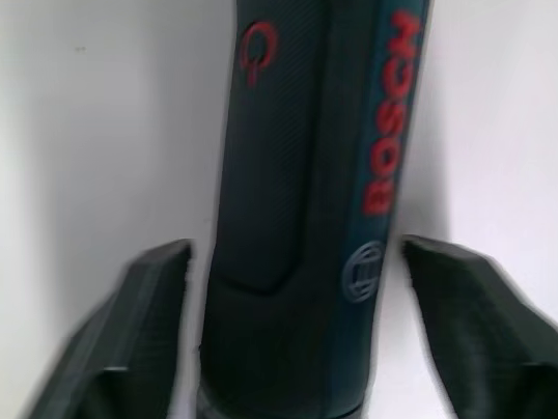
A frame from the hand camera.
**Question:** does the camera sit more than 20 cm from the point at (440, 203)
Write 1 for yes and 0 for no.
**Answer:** 0

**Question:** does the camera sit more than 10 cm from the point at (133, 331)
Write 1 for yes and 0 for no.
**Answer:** 0

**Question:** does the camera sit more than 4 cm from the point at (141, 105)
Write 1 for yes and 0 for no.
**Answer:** 1

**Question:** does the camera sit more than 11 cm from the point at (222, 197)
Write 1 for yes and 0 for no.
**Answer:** 0

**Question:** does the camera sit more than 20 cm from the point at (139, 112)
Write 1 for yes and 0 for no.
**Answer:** 0

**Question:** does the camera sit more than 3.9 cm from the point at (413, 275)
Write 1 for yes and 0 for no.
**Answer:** 1

